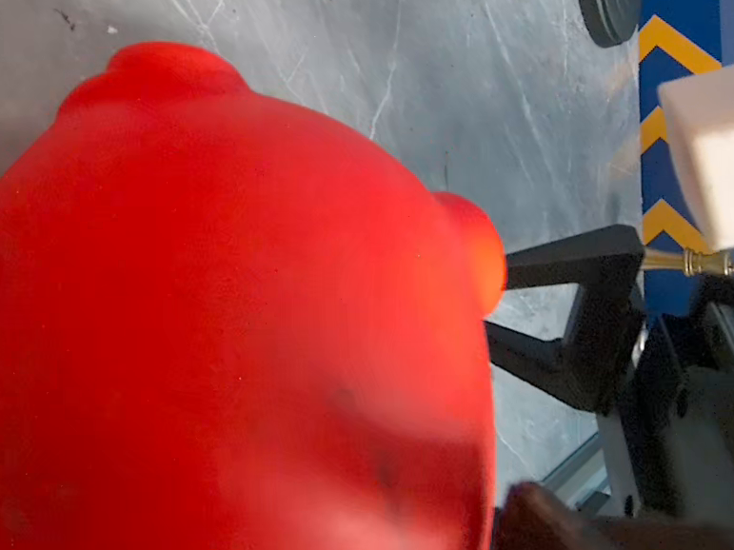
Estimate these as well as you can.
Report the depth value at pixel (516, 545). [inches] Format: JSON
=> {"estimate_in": 4.3}
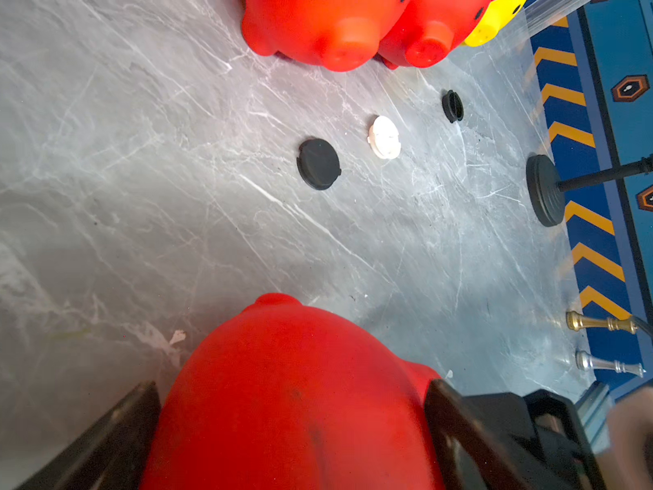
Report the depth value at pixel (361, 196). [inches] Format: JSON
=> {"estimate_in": 9.0}
